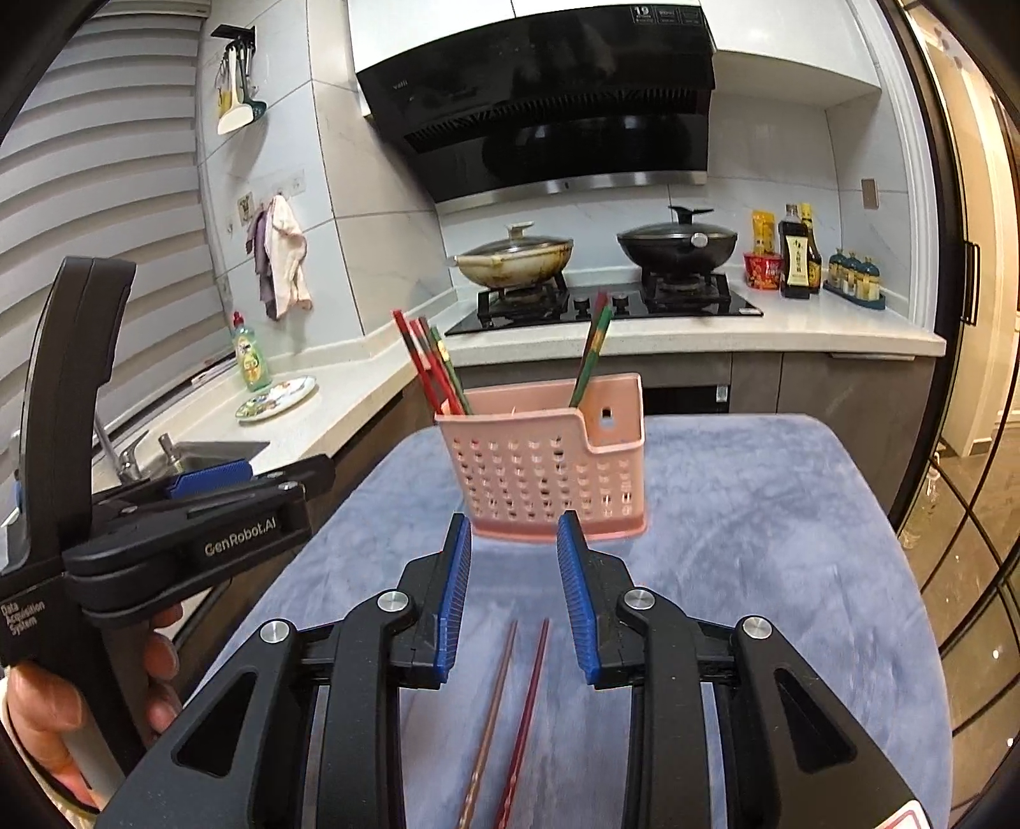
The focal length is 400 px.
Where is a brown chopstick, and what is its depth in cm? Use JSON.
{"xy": [508, 646], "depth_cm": 29.0}
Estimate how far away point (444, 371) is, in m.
0.39
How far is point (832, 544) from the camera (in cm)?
27.9
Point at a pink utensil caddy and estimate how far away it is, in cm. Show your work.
Location: (533, 458)
Endpoints: (455, 471), (643, 453)
Apparent size = √((643 − 455)² + (471 − 453)²) = 189 px
True size ≈ 17.8 cm
Distance = focal length × true size ÷ apparent size = 400 × 17.8 ÷ 189 = 37.7 cm
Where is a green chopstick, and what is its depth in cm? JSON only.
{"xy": [607, 312], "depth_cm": 31.5}
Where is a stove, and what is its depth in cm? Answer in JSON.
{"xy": [660, 294], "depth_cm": 91.3}
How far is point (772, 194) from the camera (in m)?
0.92
